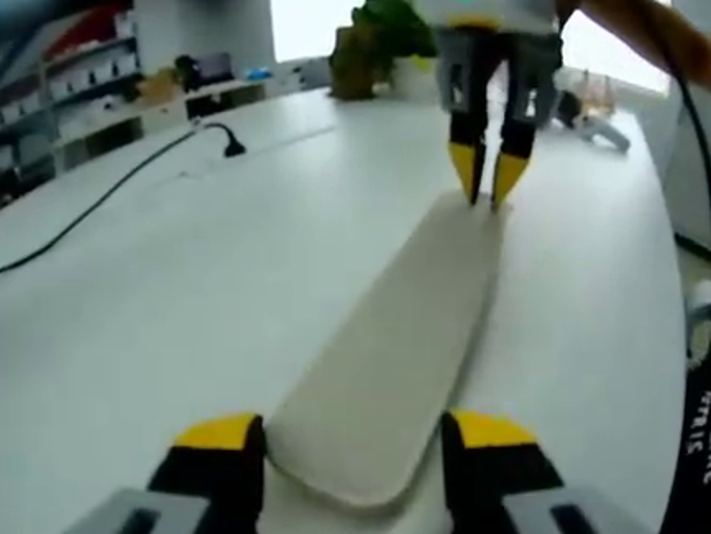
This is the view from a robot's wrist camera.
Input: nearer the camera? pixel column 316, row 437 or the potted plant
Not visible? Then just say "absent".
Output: Pixel column 316, row 437.
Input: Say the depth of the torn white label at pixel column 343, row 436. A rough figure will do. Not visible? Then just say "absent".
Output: absent
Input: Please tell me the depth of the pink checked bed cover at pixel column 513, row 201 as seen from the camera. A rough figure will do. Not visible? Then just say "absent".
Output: absent
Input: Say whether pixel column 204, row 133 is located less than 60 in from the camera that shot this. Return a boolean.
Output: True
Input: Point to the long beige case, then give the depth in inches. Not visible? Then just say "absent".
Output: column 396, row 344, 6 in
